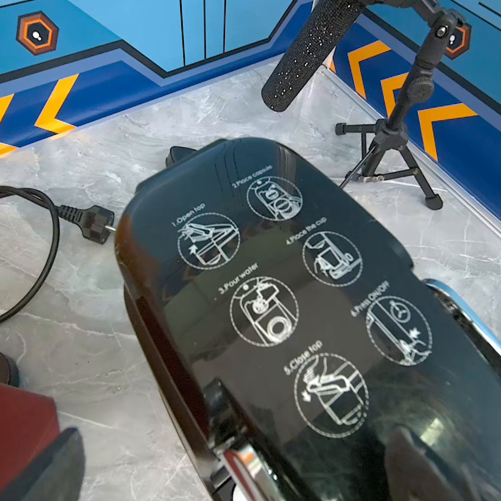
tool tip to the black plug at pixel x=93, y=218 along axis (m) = 0.291
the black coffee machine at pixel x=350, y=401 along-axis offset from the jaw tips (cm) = 0.9
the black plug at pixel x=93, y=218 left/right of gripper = left
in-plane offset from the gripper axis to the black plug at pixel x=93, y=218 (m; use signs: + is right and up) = (-0.156, -0.059)
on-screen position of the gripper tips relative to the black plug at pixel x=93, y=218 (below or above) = below
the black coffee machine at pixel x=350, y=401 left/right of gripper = right
